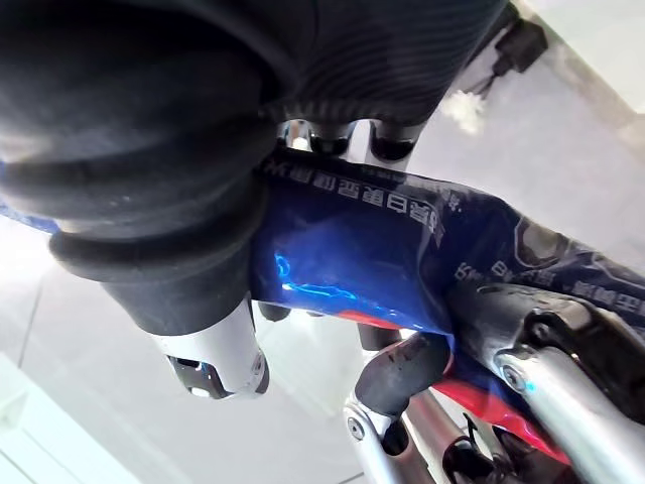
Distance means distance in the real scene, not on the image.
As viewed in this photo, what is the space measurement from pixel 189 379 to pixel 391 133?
104 mm

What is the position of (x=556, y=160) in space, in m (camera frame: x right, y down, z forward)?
(0.418, -0.160, 0.525)

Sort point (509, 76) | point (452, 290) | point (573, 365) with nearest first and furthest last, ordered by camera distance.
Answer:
point (573, 365) < point (452, 290) < point (509, 76)

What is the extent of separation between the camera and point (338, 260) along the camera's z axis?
0.259 ft

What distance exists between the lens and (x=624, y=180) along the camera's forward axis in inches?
19.63

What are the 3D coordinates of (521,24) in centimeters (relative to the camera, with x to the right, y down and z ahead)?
(29.9, -33.1, 43.5)

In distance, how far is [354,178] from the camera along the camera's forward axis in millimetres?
87

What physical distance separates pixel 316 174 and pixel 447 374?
0.230 ft

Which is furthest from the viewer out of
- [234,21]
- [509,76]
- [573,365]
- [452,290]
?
[509,76]

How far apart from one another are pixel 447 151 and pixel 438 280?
1.873ft

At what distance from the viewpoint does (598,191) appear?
52.0 cm

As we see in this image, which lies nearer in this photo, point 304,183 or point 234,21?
point 234,21

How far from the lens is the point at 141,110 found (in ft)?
0.124

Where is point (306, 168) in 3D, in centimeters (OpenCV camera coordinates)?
(-0.2, -2.4, 8.8)

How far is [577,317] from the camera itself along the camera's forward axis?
0.067 metres

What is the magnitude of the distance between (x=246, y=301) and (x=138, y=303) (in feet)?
0.083

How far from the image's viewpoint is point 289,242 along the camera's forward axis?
0.261 feet

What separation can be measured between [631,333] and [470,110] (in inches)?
23.10

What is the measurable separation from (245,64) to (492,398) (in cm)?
9.8

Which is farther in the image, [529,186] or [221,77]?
[529,186]

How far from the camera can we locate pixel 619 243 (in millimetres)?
536

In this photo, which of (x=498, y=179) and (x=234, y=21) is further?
(x=498, y=179)

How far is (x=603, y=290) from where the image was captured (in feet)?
0.303
